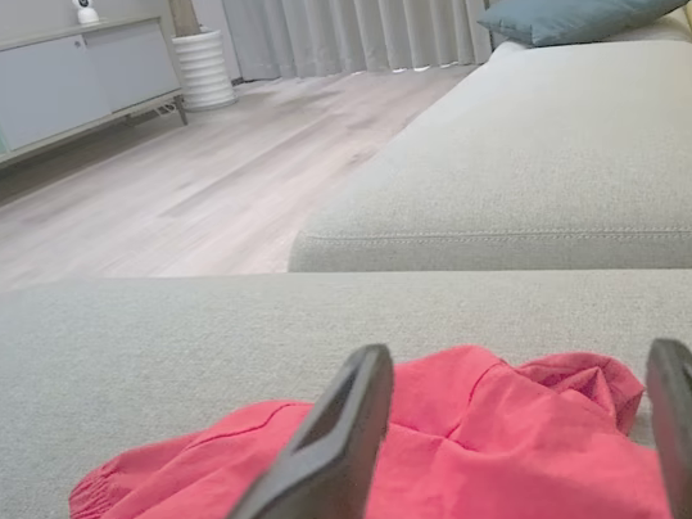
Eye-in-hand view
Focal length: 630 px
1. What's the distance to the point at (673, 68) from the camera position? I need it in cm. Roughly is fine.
Approx. 110 cm
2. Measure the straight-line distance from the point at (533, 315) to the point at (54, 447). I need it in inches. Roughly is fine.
Approx. 11 in
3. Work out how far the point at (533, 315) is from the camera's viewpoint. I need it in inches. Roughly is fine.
Approx. 15 in
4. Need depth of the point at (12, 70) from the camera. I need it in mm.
Approx. 2618 mm
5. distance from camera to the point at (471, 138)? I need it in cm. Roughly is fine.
Approx. 85 cm
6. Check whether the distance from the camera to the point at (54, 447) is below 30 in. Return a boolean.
True
